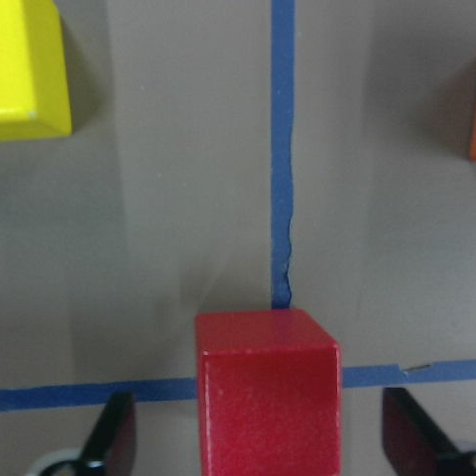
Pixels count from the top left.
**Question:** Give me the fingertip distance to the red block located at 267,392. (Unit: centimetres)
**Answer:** 0.7 centimetres.

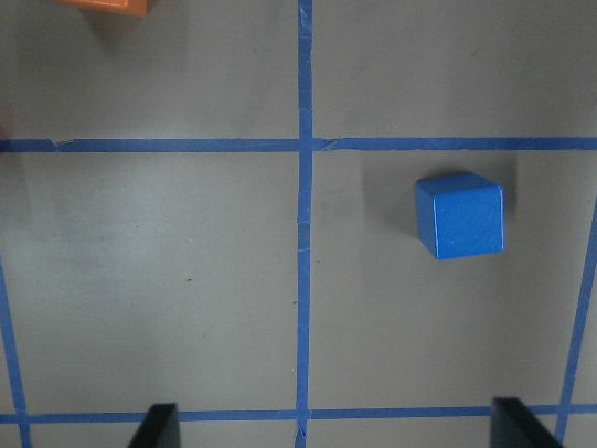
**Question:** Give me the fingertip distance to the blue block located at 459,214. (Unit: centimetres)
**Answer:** 23.2 centimetres.

